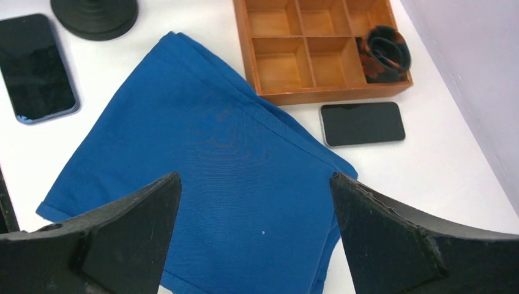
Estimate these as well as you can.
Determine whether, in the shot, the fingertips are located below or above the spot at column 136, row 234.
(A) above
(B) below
(A) above
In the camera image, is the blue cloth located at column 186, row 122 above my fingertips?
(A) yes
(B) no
(A) yes
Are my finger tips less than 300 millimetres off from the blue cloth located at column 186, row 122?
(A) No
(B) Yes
(B) Yes
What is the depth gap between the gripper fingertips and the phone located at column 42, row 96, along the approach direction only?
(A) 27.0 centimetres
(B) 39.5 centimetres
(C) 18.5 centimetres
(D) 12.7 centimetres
(C) 18.5 centimetres
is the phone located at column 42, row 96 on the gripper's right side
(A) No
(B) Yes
(A) No
